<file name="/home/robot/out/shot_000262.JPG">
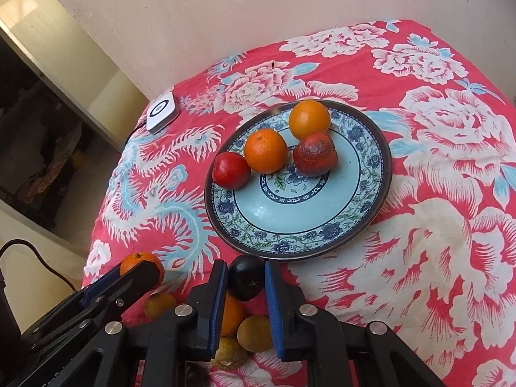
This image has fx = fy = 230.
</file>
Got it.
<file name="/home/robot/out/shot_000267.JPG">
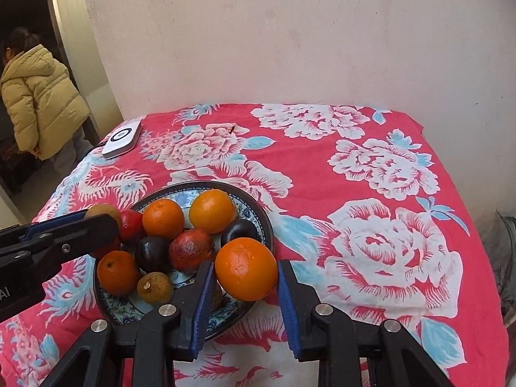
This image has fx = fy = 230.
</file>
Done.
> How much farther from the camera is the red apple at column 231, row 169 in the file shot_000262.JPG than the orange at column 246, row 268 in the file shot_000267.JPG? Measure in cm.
7.2
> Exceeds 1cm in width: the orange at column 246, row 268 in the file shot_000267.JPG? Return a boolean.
True
